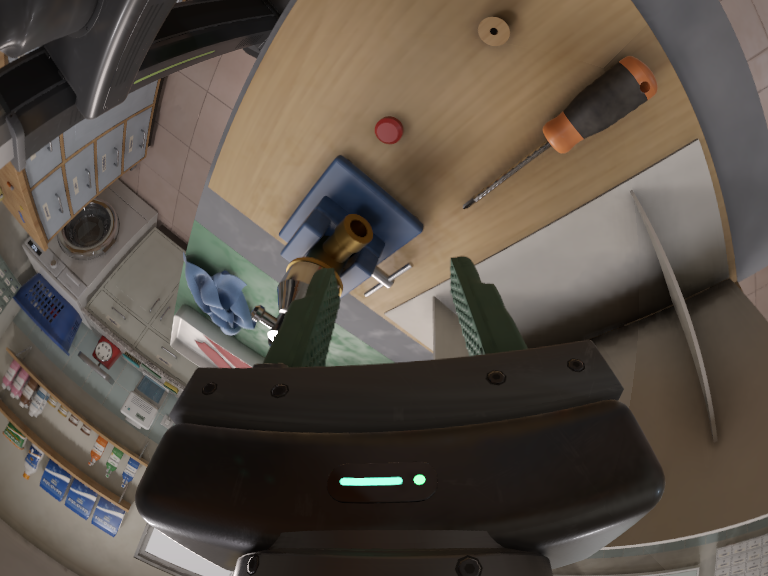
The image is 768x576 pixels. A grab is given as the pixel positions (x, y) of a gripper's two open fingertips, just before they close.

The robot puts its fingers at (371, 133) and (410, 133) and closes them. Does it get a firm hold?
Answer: Yes

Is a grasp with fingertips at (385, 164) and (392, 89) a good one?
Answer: Yes

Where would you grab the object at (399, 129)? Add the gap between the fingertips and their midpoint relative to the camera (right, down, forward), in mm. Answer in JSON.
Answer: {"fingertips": [[369, 113], [410, 145]], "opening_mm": 45, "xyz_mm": [5, -135, 253]}

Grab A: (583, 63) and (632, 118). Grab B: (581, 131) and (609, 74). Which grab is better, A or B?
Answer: A

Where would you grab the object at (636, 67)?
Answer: [[573, 76], [614, 129]]

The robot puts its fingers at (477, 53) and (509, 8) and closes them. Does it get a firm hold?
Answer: Yes

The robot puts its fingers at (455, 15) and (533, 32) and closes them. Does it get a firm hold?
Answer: Yes

